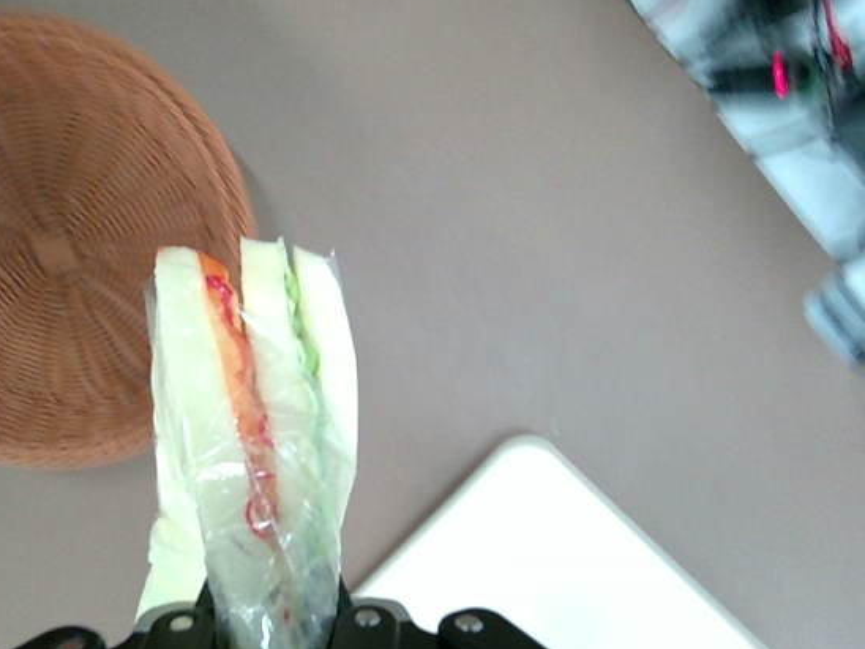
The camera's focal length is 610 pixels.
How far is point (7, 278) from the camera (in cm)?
44.1
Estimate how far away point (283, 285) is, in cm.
15.8
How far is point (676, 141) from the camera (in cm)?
47.9
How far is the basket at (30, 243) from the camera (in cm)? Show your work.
Real span ~ 29.1 cm
Edge pixels: (55, 19), (55, 466)
Span in the image = 466 - 19 = 447 px
Depth = focal length * real span / span in the image = 610 * 29.1 / 447 = 39.7 cm
